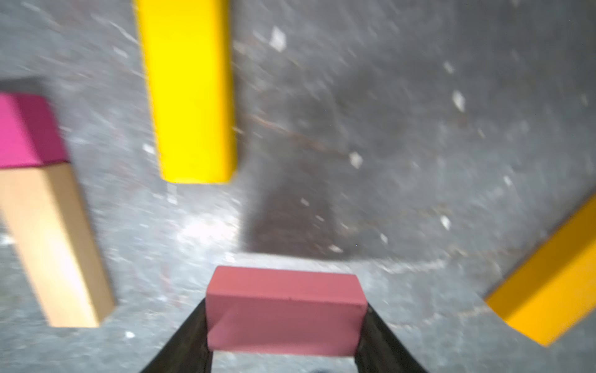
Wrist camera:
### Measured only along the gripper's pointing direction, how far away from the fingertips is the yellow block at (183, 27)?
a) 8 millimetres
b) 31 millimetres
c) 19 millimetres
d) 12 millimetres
b) 31 millimetres

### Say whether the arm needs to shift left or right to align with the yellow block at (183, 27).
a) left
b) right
a) left

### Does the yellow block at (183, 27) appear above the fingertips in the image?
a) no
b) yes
b) yes

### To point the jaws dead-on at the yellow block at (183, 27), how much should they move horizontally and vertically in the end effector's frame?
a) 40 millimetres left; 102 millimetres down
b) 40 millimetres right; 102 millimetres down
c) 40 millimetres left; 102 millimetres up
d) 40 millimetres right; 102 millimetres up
c) 40 millimetres left; 102 millimetres up

